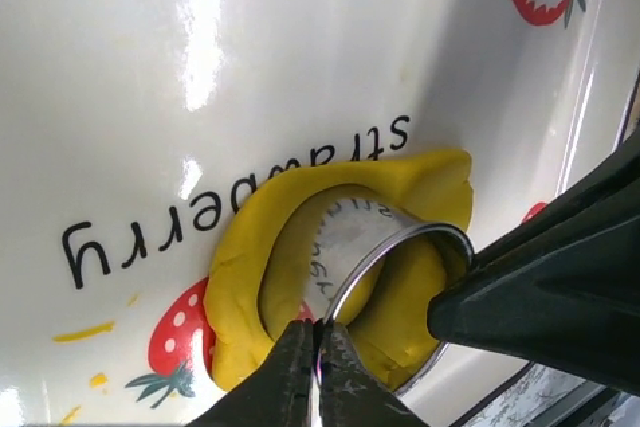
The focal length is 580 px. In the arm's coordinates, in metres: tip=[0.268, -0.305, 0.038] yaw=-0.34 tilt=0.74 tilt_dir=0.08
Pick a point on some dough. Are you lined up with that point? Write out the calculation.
Dough: pixel (246, 301)
Where the gripper would land if lowered straight down: (274, 300)
Offset right in the image ≈ -0.006 m
Offset up in the image ≈ 0.000 m
Image right, in the arm's axes = (cos(yaw), sin(yaw)) = (cos(-0.34), sin(-0.34)) = (0.943, -0.333)
Image up, in the arm's axes = (-sin(yaw), cos(yaw)) = (0.333, 0.943)
Move = offset right · image right + offset up · image up = -0.006 · (0.943, -0.333) + 0.000 · (0.333, 0.943) = (-0.006, 0.002) m
Target = tip + move = (0.268, -0.305) + (-0.006, 0.002) = (0.262, -0.303) m
Length of the move = √((-0.006)² + 0.002²) = 0.006 m
Lined up (within 0.02 m)? 0.006 < 0.02, so yes
